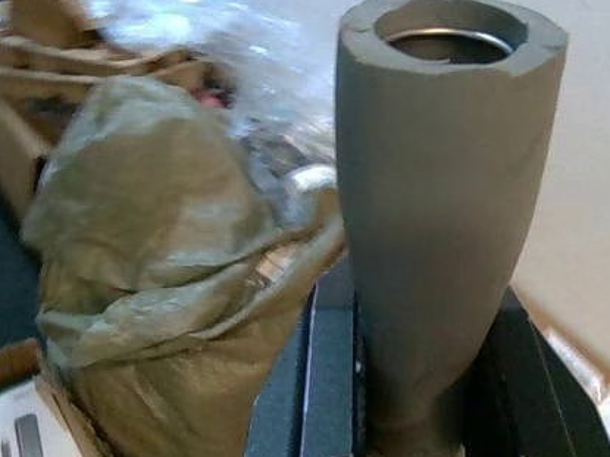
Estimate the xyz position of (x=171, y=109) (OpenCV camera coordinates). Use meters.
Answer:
(-0.164, -0.149, 0.753)

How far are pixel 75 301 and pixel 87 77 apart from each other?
1.275ft

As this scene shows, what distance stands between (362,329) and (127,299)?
634 mm

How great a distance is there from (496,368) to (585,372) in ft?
2.623

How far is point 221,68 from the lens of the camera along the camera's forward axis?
0.980 meters

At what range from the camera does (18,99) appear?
3.390ft

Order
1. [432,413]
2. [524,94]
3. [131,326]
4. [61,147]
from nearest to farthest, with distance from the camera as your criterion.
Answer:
[524,94] → [432,413] → [131,326] → [61,147]

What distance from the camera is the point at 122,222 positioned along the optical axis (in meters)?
0.708

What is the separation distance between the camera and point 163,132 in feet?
2.386

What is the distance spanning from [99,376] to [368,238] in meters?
0.757

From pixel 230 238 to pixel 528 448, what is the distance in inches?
27.00

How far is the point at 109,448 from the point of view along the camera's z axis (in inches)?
31.62

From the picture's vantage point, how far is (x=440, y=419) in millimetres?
80

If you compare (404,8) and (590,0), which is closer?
(404,8)

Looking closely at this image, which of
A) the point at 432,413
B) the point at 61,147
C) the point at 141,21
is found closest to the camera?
the point at 432,413

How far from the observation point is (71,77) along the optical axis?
962 mm

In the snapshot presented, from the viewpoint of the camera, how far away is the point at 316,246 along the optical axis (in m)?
0.722

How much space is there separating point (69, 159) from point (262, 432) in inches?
26.43

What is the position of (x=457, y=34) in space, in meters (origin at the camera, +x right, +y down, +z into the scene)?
(0.019, -0.024, 0.071)

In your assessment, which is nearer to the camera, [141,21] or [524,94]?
[524,94]

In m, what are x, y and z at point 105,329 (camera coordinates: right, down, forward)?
(-0.208, 0.106, 0.654)

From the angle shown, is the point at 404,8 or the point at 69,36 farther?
the point at 69,36

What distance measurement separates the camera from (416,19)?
71 mm
